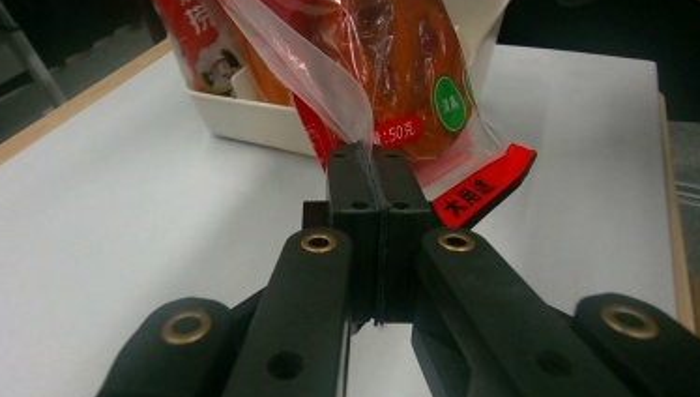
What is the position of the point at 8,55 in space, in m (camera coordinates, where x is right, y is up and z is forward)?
(-1.237, 0.518, 1.415)

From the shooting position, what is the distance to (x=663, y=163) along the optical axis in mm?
294

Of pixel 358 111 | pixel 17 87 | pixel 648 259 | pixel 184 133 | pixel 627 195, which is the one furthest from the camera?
pixel 17 87

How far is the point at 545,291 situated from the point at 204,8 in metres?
0.287

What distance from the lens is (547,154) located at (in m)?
0.309

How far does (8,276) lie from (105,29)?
7.970 ft

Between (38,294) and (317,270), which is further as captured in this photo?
(38,294)

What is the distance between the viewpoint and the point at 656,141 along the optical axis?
0.311 m

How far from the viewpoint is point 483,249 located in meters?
0.075

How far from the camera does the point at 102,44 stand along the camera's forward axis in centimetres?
221.6

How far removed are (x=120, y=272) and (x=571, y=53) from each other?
0.451m

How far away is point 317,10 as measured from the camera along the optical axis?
0.127 metres

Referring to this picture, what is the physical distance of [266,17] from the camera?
0.123m

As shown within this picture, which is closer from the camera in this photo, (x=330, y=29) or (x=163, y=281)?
(x=330, y=29)

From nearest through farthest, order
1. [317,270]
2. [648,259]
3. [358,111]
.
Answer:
[317,270] < [358,111] < [648,259]

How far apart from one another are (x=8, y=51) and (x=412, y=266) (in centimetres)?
190.1

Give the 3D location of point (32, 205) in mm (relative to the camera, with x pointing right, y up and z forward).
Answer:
(-252, -5, 312)

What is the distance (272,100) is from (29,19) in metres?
2.243

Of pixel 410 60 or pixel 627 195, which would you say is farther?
pixel 627 195

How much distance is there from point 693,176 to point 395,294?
1.495 metres

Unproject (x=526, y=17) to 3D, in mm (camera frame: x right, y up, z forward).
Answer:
(197, 201, 455)

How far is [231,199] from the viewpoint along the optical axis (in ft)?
0.985

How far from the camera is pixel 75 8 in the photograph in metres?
2.007
